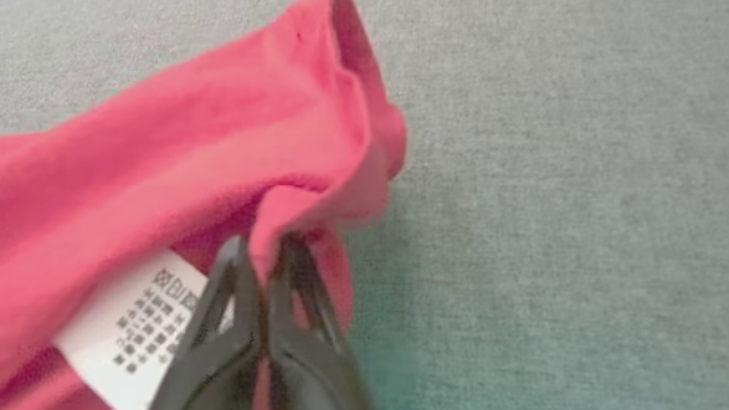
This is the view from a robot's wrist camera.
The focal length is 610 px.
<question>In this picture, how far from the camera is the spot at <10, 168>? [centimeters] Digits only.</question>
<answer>13</answer>
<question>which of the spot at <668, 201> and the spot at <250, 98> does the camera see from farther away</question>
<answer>spot at <668, 201></answer>
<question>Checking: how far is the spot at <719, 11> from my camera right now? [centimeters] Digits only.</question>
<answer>23</answer>
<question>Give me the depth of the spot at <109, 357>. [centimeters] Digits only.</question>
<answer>10</answer>
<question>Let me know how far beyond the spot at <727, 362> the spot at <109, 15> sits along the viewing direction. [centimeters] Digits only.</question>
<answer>14</answer>
